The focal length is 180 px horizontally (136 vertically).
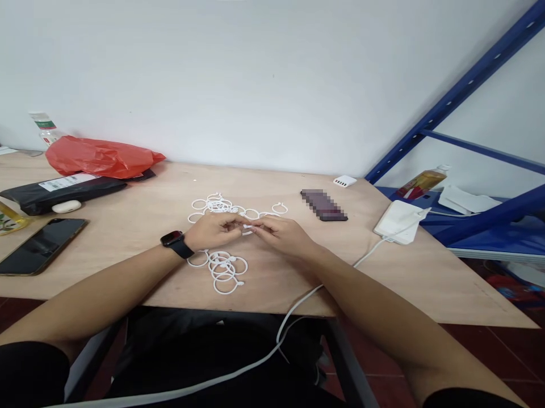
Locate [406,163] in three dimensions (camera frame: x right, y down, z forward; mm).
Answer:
(537, -227, 880)

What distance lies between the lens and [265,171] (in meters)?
0.701

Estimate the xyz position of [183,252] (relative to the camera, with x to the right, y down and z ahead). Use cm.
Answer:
(-15.5, 11.3, 28.0)

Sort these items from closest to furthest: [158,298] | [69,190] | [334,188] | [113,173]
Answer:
[158,298] < [69,190] < [113,173] < [334,188]

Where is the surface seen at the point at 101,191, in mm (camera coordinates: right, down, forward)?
(-461, -45, 383)

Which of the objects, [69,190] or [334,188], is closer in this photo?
[69,190]

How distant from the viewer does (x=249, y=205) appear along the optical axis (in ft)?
1.675

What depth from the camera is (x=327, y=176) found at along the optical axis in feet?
2.618

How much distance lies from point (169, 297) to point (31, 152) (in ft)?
3.042

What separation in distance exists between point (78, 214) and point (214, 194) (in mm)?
346

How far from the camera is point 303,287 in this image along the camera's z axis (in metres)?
0.349

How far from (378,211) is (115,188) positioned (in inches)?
31.43

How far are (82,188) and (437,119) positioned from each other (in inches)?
41.63

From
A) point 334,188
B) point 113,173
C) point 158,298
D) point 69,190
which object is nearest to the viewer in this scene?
point 158,298

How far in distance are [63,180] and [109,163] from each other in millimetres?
140

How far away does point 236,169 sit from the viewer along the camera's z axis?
0.667 meters

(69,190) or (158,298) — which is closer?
(158,298)

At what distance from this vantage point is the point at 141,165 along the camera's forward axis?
46.0 centimetres

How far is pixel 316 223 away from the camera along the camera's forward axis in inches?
20.38

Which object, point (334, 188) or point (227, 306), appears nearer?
point (227, 306)

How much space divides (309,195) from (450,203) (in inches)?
24.36

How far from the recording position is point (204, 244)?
0.947ft

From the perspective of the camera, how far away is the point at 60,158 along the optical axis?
367 millimetres
